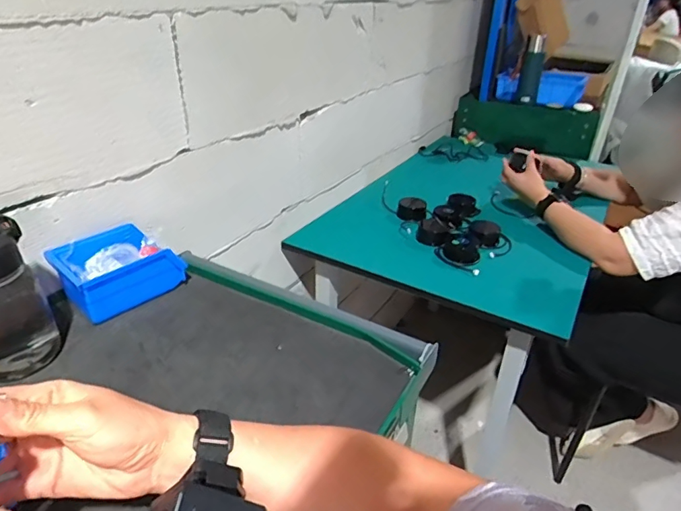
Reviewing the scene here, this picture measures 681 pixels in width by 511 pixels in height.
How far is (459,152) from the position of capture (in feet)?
5.443

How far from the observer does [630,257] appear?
0.944 metres

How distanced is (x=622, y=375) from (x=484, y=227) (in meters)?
0.498

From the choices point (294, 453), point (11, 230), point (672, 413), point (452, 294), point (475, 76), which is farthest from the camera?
point (475, 76)

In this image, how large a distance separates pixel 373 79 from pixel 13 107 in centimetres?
92.4

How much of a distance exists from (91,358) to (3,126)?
0.280m

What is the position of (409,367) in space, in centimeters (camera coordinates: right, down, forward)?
(7.7, 12.6, 53.0)

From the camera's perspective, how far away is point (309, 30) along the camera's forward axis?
989mm

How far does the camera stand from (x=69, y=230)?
627 mm

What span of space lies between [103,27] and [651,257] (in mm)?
1018

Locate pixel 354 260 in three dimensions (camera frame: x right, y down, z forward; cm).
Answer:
(3.0, 1.1, 99.0)

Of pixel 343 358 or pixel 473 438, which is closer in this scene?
pixel 343 358

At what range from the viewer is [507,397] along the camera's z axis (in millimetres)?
1466

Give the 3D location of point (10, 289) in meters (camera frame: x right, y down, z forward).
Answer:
(-0.344, 0.035, 0.492)

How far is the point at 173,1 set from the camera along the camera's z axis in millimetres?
686

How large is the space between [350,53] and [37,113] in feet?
2.556

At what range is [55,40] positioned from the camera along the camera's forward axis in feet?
1.813

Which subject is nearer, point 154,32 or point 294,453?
point 294,453

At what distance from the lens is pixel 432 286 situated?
90.4 cm

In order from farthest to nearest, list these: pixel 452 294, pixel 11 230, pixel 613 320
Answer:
pixel 613 320, pixel 452 294, pixel 11 230

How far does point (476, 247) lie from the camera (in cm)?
103.3

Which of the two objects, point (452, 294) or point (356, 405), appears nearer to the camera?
point (356, 405)

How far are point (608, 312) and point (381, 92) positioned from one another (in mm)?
823
